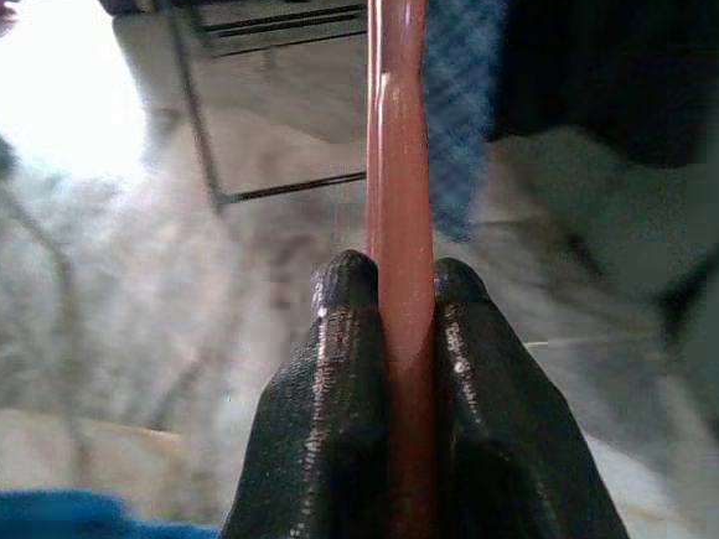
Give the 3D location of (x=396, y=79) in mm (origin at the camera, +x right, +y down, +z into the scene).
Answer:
(7, -37, 99)

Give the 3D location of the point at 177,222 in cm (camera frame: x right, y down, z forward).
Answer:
(-37.7, -9.7, 104.2)

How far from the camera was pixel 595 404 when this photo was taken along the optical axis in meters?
0.818

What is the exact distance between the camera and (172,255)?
0.988 metres

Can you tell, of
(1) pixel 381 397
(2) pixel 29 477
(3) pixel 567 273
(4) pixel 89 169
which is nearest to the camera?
(1) pixel 381 397

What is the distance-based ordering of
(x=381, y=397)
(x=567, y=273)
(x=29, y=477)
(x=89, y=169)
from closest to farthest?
(x=381, y=397)
(x=29, y=477)
(x=567, y=273)
(x=89, y=169)

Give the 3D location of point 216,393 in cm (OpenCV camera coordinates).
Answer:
(-23.1, 20.0, 81.7)

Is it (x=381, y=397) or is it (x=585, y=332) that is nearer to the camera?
(x=381, y=397)

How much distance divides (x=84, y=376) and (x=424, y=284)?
0.912 m

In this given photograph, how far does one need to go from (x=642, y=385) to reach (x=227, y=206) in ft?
2.764

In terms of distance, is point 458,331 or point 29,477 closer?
point 458,331

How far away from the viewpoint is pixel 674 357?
84.1 cm

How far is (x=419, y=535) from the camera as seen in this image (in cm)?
6.4

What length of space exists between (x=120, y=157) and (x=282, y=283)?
0.553 metres

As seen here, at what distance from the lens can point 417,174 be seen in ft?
0.292

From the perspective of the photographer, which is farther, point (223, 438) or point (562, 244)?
point (562, 244)

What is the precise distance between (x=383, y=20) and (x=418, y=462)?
3.34 inches

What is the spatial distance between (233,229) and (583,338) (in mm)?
688

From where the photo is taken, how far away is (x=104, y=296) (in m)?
0.930

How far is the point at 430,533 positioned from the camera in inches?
2.52

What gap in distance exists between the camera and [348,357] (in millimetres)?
64

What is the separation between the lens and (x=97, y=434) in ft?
2.579

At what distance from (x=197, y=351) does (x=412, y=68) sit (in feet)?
2.735
